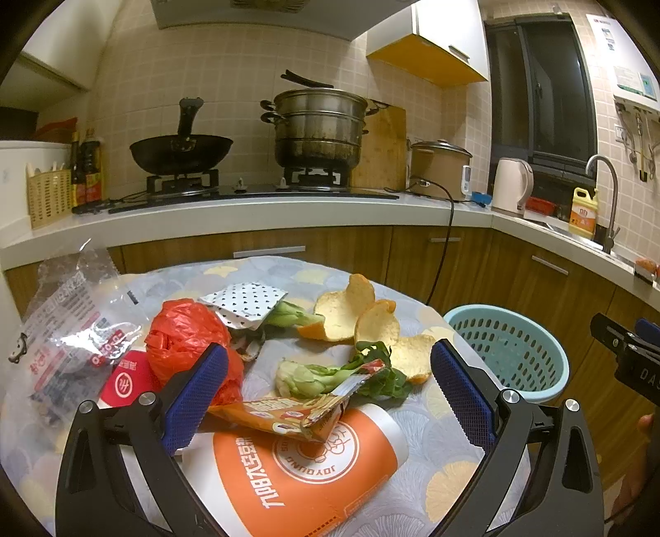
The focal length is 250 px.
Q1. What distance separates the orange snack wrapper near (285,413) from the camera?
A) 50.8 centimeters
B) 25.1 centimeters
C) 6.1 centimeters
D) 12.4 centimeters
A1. D)

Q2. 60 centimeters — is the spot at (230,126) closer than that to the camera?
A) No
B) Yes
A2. A)

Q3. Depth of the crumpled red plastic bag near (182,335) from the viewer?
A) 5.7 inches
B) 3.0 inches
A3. A)

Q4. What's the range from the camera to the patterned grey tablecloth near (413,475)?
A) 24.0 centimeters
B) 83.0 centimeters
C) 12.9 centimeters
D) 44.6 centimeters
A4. C)

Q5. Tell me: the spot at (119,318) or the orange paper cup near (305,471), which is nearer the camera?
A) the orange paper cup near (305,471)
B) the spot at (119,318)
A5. A)

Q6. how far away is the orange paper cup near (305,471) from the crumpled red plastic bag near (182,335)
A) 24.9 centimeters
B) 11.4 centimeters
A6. B)

